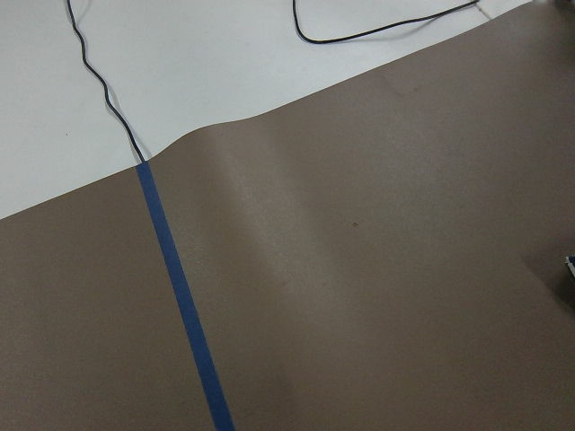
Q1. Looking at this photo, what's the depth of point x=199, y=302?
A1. 26.4 cm

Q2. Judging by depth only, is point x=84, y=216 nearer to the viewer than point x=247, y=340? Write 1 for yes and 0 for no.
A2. 0

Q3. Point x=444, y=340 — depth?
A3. 23.9 cm

